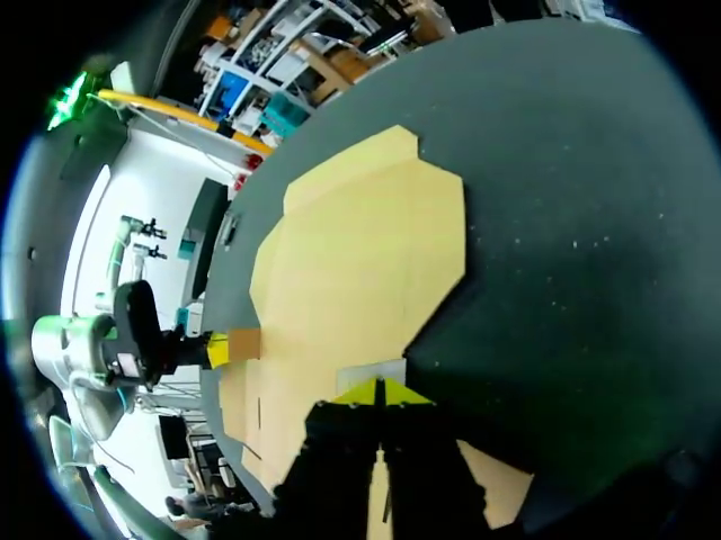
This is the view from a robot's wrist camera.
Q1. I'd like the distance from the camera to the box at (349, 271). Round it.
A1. It's 17 centimeters away.

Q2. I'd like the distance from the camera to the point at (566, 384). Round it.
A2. It's 7 centimeters away.

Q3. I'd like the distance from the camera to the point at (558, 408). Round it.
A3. It's 7 centimeters away.

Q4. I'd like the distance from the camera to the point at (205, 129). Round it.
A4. It's 206 centimeters away.

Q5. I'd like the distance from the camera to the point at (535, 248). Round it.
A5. It's 9 centimeters away.

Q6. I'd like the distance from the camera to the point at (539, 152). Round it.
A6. It's 10 centimeters away.

